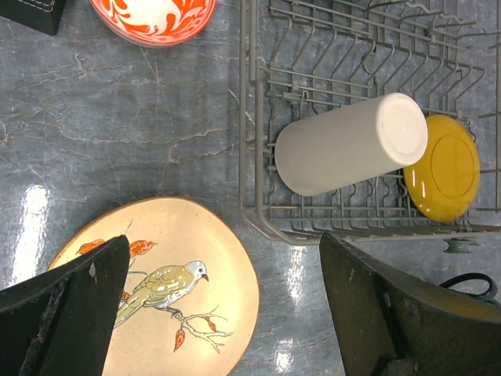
the cup at (349, 146) lateral position vs fingertips - right 105mm
hand lateral shift for the bird plate at (166, 294) - left 58mm
TCP advance needed to reach the cup at (349, 146) - 138mm
